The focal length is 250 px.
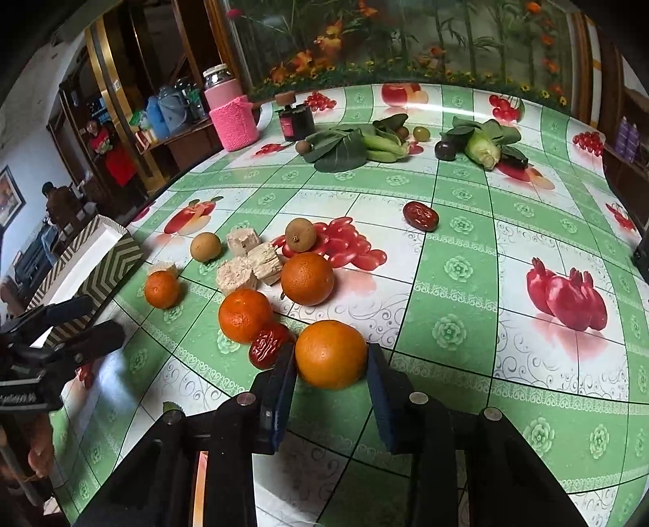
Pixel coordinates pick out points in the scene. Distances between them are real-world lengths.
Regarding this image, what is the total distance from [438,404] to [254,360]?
92mm

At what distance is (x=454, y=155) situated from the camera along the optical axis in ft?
0.804

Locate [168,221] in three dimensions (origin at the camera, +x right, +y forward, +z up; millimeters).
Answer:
(-217, 286, 91)

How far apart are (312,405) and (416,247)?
0.416 feet

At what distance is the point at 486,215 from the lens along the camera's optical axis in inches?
7.14

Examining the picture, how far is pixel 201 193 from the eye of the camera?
1.031 feet

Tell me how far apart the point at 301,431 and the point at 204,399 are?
0.063m

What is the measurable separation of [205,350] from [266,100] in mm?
1435

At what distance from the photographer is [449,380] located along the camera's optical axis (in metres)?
0.112

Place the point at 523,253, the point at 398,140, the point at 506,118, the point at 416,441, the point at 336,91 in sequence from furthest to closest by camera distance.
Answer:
the point at 336,91 → the point at 506,118 → the point at 398,140 → the point at 523,253 → the point at 416,441

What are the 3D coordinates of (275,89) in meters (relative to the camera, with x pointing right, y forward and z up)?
(-0.273, 1.007, 1.066)

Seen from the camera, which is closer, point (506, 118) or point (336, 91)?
point (506, 118)

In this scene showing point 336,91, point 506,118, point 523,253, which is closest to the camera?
point 523,253

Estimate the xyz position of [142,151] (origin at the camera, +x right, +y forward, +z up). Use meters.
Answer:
(-1.453, 1.354, 1.079)

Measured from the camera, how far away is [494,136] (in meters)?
0.225

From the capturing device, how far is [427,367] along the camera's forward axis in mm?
119

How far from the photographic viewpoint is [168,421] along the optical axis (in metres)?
0.061

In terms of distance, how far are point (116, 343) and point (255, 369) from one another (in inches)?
3.66

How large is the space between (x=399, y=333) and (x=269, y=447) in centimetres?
9.4

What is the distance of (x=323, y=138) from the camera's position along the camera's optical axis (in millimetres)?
292

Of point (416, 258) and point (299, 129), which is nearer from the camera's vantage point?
point (416, 258)

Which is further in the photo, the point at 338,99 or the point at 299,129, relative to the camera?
the point at 338,99

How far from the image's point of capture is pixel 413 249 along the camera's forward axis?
0.171 meters
